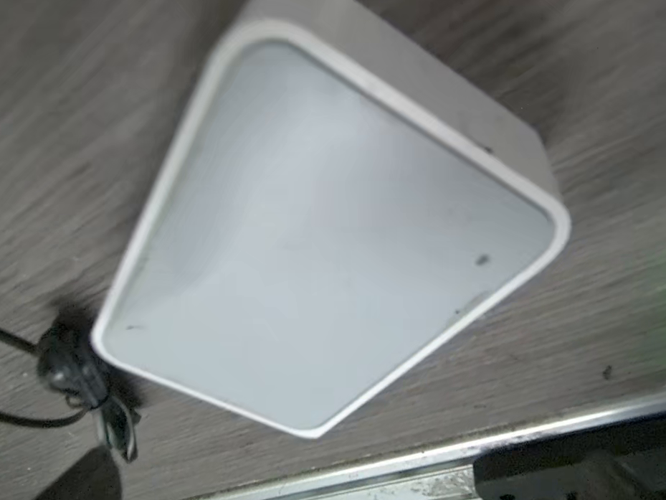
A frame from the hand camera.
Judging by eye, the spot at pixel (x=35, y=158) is 11.6 cm from the camera.
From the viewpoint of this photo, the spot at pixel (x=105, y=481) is 9.3 cm away.
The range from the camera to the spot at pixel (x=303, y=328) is 11.3 cm.
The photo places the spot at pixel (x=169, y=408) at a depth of 19.5 cm.
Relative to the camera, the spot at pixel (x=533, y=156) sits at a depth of 8.6 cm.
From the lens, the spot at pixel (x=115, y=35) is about 9.2 cm away.
